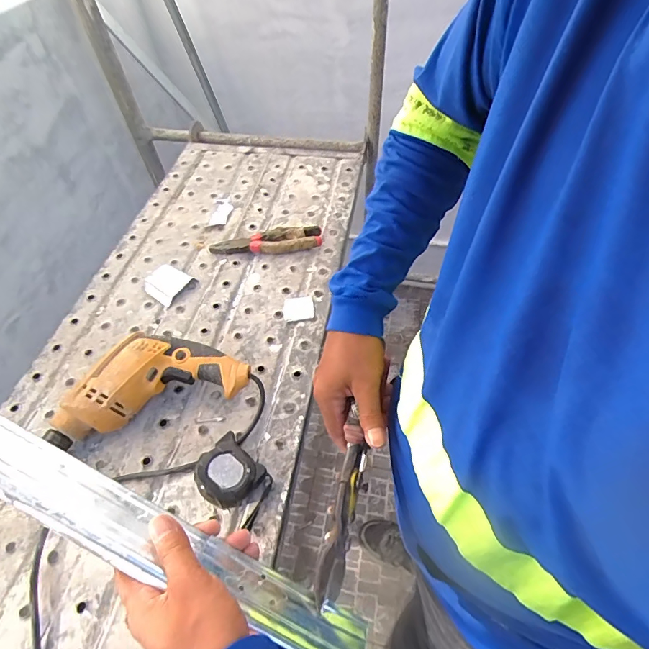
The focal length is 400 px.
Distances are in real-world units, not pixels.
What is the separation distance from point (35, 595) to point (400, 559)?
943 millimetres

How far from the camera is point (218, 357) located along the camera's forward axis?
514 millimetres

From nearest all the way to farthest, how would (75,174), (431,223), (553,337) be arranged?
(553,337), (431,223), (75,174)

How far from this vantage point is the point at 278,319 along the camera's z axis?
0.62 m

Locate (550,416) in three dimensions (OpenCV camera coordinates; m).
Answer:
(0.109, 0.044, 0.192)

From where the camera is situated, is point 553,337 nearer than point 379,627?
Yes

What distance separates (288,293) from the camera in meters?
0.65

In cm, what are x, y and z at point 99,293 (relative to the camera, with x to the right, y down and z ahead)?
(-37.6, -5.1, 66.9)

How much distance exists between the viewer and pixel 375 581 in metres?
1.15

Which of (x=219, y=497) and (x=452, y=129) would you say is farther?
(x=219, y=497)

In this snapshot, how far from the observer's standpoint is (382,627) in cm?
110.0

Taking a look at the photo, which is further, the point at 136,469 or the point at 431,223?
the point at 136,469

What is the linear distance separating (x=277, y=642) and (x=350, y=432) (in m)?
0.16

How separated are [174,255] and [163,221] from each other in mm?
109

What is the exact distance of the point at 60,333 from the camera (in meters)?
0.62

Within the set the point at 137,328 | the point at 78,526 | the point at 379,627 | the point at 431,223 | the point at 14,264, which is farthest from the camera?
the point at 379,627

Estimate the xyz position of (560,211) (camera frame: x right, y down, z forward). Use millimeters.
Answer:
(107, -51, 182)

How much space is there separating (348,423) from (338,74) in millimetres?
1176

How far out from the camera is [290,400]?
1.768 ft

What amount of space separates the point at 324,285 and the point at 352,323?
298mm

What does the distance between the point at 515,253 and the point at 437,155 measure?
0.644 feet

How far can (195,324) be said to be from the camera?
2.043ft

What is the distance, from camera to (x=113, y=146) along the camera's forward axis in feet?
3.64
